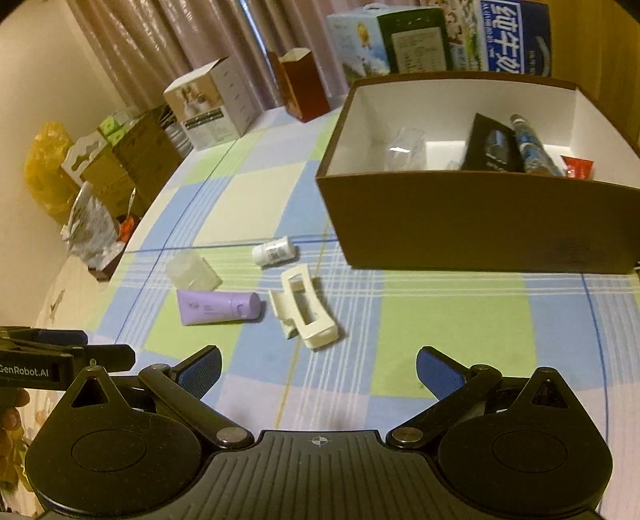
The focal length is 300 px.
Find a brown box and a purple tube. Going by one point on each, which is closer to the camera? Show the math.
Brown box: pixel (436, 217), depth: about 22.8 cm
Purple tube: pixel (201, 307), depth: about 32.1 cm
Comparison: 22.8 < 32.1
Answer: brown box
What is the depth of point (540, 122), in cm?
30.7
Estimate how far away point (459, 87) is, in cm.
31.5
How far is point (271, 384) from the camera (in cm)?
26.8
